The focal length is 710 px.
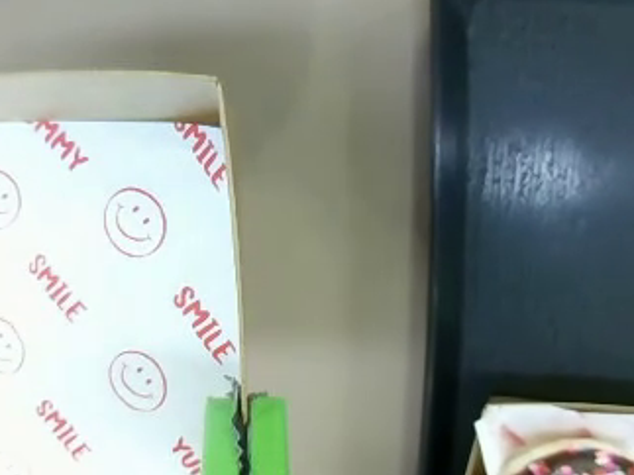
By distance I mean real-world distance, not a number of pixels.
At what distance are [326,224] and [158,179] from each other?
7.85 inches

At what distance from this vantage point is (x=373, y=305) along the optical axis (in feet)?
1.145

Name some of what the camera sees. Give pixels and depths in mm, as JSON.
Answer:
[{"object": "box", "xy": [34, 369], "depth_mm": 153}]

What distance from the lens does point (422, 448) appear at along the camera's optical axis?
34.1cm

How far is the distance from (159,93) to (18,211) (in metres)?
0.040

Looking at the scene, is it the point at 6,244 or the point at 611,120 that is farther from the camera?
the point at 611,120

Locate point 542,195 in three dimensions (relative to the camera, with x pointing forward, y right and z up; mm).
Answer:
(327, 107, 20)

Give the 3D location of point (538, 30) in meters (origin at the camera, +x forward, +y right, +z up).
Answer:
(0.313, 0.105, 0.096)

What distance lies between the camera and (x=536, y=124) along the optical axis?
0.321 m

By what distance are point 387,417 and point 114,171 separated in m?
0.253

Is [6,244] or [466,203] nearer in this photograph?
[6,244]

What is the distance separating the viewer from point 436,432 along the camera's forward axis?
0.343 m

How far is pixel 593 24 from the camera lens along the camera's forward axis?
1.015 ft

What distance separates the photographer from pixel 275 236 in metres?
0.345

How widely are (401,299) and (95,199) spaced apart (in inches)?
8.79

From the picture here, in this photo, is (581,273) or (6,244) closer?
(6,244)

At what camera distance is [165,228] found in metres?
0.148

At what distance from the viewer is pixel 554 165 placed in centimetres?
32.4
